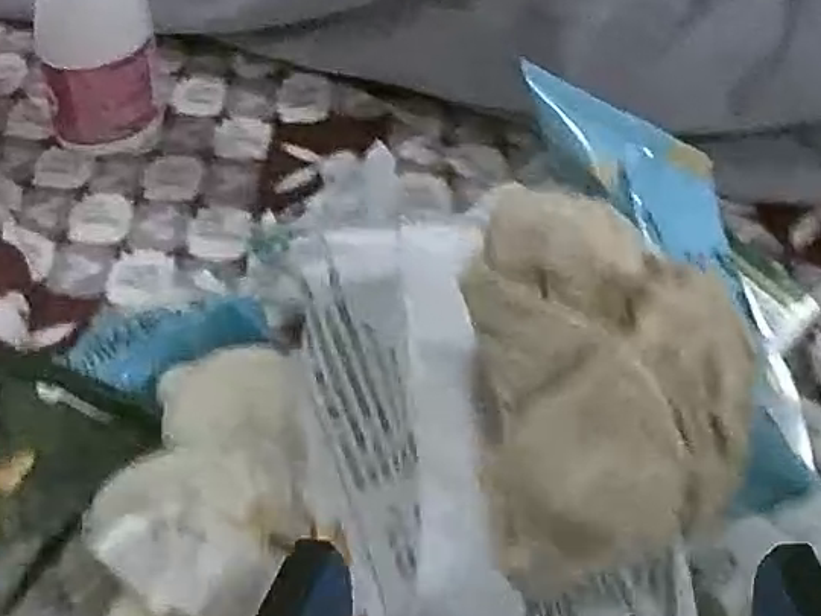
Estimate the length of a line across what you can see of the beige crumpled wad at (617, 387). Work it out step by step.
Actual size ~ 6.2 cm
Edges: (596, 199), (637, 563)
Apparent size = sqrt((637 - 596)**2 + (563 - 199)**2) = 366 px
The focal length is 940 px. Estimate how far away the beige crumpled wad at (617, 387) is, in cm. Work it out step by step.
Depth = focal length * actual size / apparent size = 940 * 6.2 / 366 = 15.9 cm
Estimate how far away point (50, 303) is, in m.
0.29
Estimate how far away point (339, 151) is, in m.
0.36
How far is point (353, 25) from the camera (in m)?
0.35
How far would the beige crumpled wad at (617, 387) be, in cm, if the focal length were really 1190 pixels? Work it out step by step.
Depth = focal length * actual size / apparent size = 1190 * 6.2 / 366 = 20.2 cm
